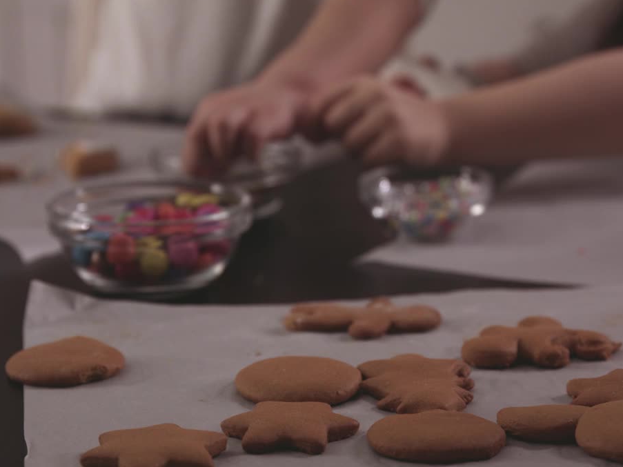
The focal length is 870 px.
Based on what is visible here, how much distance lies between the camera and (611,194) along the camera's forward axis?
1.20 m

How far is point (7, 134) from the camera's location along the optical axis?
1696 mm

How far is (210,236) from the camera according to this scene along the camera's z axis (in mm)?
790

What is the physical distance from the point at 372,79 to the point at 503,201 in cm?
24

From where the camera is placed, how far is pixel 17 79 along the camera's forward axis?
12.7ft

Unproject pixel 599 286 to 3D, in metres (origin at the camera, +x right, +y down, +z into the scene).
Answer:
(0.27, 0.05, 0.80)

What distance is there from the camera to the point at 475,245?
3.16ft

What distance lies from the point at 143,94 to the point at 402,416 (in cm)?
183

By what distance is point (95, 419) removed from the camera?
1.79 feet

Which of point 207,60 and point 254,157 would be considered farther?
point 207,60

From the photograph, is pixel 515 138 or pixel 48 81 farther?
pixel 48 81

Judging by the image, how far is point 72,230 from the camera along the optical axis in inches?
31.0

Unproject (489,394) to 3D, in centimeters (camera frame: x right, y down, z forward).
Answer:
(12, 11, 57)

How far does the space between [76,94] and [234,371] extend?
2105mm

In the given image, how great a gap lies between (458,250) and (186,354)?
1.28 ft

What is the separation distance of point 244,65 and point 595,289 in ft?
5.52

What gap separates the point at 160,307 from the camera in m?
0.76

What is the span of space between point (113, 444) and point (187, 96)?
1.90 metres

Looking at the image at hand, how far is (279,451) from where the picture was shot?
0.50m

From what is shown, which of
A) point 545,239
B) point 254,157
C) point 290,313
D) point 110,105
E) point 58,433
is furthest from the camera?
point 110,105

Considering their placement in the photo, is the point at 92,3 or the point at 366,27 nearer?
the point at 366,27

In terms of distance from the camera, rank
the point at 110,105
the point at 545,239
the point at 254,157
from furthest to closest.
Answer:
the point at 110,105, the point at 254,157, the point at 545,239

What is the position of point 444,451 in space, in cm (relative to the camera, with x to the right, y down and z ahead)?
(7, 12, 47)
